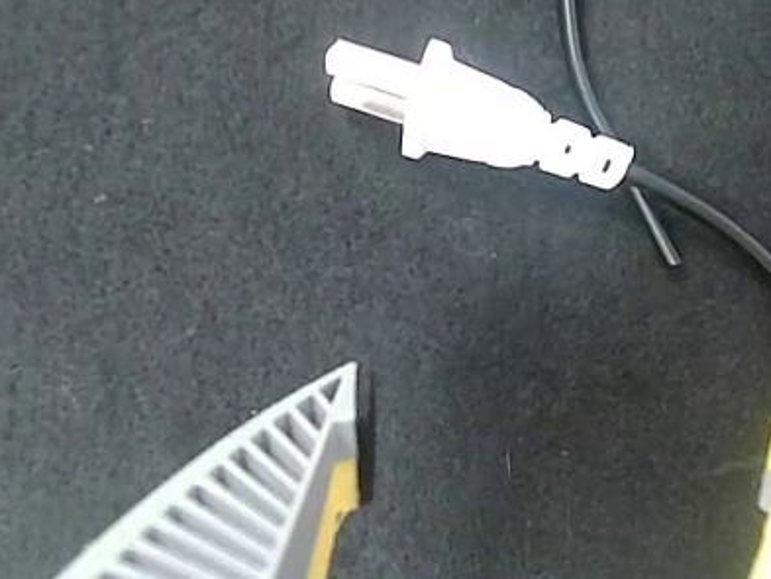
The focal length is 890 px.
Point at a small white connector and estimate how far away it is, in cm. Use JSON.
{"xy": [454, 108], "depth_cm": 14.9}
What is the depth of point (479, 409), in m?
0.160
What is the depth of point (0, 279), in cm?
16.5
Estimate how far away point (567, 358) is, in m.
0.161
